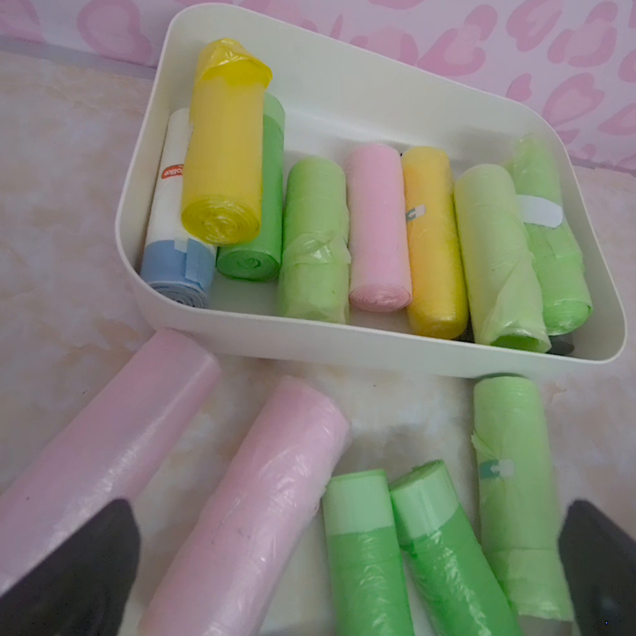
- farther from viewpoint the light green roll @ column 519, row 502 vs the storage box: the storage box
- the light green roll @ column 519, row 502 est. width: 4.8 cm
